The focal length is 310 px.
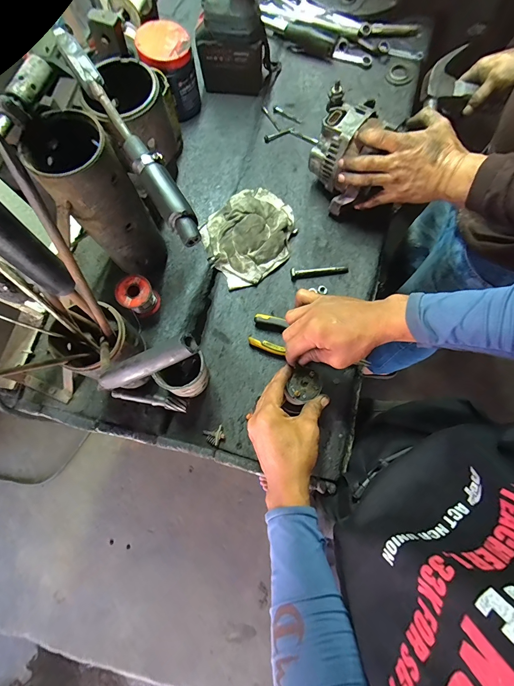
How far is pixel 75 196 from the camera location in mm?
350

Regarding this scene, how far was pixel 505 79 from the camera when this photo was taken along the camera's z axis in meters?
0.541

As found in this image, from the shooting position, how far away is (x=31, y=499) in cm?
126.6

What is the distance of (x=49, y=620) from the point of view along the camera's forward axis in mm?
1180

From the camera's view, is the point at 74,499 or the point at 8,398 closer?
the point at 8,398

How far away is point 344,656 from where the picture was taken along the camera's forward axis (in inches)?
10.90

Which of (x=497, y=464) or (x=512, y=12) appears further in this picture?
(x=512, y=12)

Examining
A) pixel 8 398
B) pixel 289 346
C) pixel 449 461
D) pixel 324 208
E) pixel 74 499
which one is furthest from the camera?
pixel 74 499

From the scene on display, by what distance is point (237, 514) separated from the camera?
1.279m

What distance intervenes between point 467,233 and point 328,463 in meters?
0.473

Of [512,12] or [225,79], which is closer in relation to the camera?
[225,79]

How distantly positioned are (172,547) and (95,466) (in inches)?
17.33

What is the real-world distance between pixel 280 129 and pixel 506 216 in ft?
1.440

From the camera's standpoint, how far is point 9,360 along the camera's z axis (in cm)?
49.8

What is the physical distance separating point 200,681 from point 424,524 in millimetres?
1416

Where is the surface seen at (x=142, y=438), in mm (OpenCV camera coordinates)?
(-175, 146, 480)

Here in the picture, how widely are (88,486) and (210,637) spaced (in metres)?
0.729

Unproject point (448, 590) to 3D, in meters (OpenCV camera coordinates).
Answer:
(0.122, 0.157, 0.200)

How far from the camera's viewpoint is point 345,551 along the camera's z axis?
0.315 meters

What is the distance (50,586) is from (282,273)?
4.887ft

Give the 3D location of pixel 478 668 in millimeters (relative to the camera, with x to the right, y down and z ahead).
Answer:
(118, 173, 166)

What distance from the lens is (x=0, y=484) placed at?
1.265 m

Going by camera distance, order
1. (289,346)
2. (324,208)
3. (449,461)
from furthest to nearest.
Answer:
(324,208) → (289,346) → (449,461)
